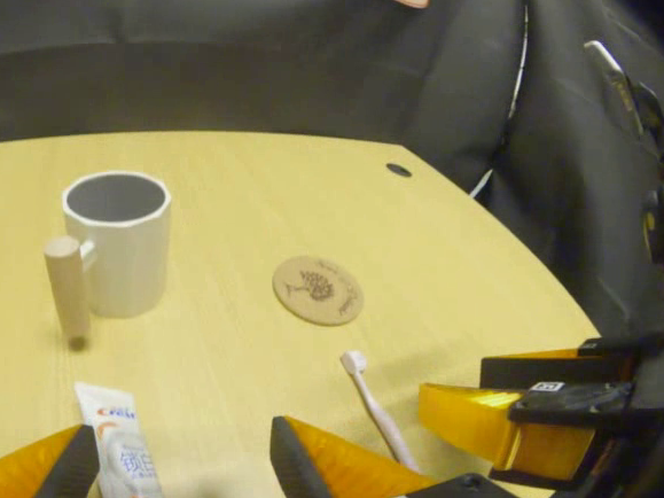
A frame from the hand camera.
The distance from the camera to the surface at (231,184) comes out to 49.9 cm.
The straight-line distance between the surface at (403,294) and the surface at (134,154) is 45.9 cm.
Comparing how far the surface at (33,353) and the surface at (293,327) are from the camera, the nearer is the surface at (33,353).
